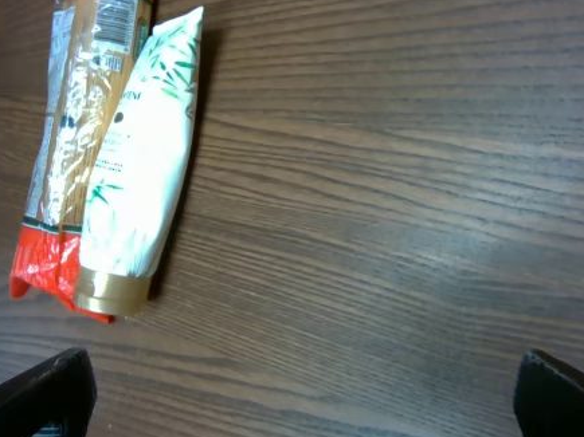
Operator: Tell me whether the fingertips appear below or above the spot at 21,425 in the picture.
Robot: Above
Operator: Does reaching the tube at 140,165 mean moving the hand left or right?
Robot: Left
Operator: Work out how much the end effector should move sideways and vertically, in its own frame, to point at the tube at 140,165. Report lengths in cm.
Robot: 10.9 centimetres left, 2.1 centimetres down
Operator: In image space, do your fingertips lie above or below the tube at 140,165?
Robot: Below
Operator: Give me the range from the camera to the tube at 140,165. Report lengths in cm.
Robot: 29.0 centimetres
